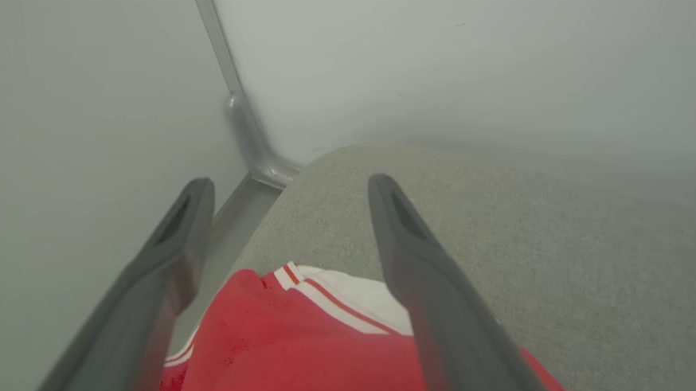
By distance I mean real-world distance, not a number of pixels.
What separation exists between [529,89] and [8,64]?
537 millimetres

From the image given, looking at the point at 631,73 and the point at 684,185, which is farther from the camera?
the point at 684,185

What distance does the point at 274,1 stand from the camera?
0.491m

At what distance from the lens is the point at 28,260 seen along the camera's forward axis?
1.321 feet

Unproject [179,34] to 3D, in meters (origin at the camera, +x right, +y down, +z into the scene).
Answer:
(-0.228, -0.218, 0.490)

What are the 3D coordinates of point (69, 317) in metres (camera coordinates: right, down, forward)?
(-0.363, 0.161, 0.482)

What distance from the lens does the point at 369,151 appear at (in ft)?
1.163

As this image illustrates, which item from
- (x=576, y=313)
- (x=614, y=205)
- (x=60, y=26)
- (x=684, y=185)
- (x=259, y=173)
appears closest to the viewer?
(x=576, y=313)

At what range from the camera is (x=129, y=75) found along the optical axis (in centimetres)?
44.0

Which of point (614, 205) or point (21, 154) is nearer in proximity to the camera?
point (614, 205)

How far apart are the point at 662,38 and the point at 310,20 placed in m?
0.372

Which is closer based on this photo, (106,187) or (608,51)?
(608,51)

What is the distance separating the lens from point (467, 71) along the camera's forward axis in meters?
0.462

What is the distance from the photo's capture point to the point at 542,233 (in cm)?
28.4

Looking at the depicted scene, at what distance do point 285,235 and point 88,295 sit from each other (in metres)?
0.371

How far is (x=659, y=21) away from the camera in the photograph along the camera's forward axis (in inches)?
13.59

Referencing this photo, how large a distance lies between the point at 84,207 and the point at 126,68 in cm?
17.9

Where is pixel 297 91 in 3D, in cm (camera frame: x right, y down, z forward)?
(-8.1, -16.8, 60.9)

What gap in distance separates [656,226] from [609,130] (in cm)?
20.3

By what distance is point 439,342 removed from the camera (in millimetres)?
67

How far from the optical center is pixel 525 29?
1.303 feet

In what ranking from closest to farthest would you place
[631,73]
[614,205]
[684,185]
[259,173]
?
[614,205] → [631,73] → [684,185] → [259,173]

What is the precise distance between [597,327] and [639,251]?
0.069m
